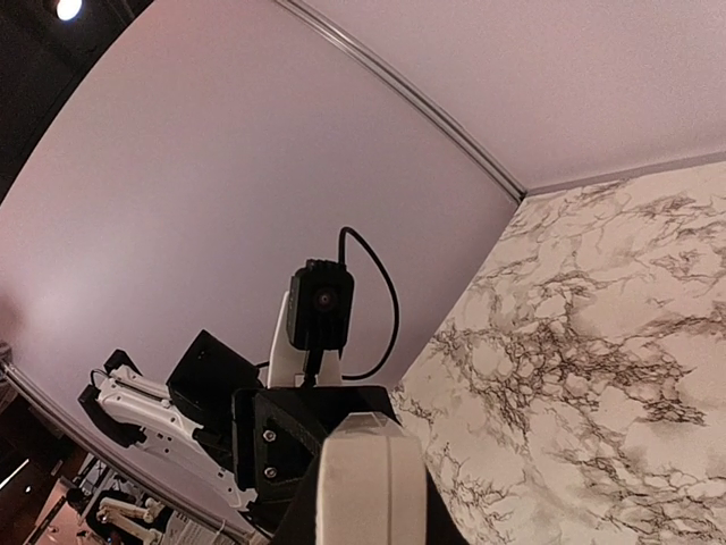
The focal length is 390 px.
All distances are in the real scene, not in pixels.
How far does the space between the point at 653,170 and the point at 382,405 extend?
0.537 metres

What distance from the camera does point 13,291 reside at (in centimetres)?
62.2

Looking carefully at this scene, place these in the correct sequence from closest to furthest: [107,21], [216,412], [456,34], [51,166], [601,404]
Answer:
[216,412]
[601,404]
[456,34]
[51,166]
[107,21]

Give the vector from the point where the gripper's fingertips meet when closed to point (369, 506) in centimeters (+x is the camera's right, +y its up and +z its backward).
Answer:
(0.0, 1.0, 3.4)

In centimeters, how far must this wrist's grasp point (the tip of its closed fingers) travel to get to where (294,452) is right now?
11.9

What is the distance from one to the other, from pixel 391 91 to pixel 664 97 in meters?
0.564

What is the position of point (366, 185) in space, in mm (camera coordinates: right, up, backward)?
(26, 171, -782)

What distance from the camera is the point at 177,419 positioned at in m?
0.360

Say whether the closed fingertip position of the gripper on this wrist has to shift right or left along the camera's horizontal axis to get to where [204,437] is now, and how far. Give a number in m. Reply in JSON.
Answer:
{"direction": "left", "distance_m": 0.145}

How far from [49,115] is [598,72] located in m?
3.495

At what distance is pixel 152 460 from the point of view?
707mm

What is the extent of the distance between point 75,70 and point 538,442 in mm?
3469

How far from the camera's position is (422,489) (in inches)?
2.50

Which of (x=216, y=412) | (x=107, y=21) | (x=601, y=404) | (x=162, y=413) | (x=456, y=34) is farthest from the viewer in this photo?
(x=107, y=21)

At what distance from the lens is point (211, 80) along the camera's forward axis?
71.1cm

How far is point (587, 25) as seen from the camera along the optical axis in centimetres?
37.1

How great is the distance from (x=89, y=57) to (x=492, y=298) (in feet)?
10.524

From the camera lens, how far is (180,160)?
70.2 centimetres

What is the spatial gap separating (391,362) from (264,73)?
2.167 ft

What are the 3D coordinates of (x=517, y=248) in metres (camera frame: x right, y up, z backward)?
(0.299, 0.040, -0.672)

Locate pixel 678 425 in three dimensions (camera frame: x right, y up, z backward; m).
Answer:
(0.273, -0.130, -0.231)

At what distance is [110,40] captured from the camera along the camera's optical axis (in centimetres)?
220.1

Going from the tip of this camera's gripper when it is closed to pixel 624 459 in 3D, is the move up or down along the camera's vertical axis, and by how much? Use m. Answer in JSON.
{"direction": "down", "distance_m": 0.115}

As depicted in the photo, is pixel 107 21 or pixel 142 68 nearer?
pixel 142 68

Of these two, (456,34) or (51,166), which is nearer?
(456,34)

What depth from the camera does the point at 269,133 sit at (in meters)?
0.740

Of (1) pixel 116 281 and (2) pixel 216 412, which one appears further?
(1) pixel 116 281
